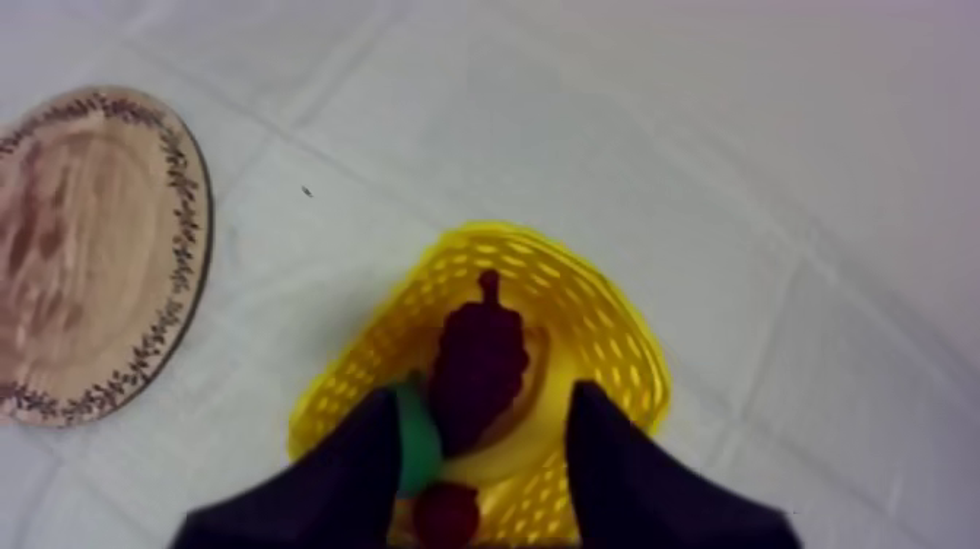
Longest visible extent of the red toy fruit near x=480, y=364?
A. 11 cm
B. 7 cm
A
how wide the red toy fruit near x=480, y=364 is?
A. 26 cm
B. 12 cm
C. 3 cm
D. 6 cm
D
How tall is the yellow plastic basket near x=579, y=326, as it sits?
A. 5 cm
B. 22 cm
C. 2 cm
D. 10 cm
D
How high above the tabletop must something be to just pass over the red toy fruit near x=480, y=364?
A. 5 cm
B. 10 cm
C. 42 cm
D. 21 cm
A
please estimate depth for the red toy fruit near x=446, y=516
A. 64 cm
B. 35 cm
B
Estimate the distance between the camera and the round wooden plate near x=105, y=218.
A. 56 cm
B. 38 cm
B
